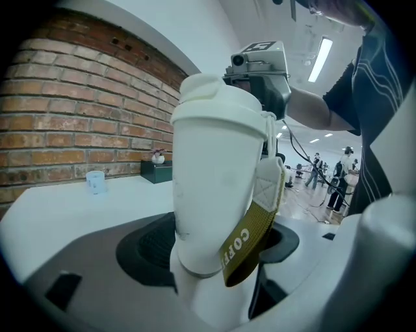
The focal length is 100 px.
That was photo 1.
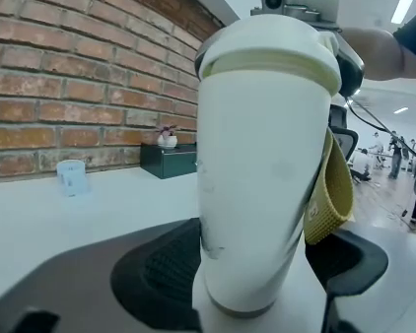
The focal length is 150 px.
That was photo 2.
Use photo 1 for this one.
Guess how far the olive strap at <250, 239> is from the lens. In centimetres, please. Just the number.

4.8

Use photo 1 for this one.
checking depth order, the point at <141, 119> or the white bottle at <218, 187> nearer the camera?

white bottle at <218, 187>

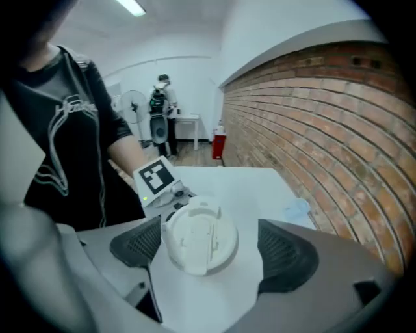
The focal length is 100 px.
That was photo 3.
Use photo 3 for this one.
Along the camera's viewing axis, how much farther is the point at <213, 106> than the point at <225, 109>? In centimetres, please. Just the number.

28.6

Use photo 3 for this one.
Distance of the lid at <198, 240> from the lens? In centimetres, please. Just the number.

8.2

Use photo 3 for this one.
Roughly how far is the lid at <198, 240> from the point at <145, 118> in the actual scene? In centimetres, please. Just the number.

274.0

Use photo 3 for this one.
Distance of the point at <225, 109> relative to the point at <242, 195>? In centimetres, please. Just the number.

189.0

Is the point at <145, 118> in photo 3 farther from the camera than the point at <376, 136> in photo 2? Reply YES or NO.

NO

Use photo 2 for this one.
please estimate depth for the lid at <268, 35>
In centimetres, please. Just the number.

3.8

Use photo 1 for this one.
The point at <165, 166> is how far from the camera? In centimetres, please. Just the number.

41.0

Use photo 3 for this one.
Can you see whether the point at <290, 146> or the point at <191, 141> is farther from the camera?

point at <191, 141>

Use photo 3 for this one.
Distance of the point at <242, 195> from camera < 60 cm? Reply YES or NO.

YES

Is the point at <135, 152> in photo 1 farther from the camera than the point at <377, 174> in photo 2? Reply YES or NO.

NO

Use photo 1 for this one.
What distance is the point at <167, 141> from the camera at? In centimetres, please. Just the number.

55.3

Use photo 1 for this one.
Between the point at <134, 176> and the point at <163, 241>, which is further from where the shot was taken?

point at <134, 176>

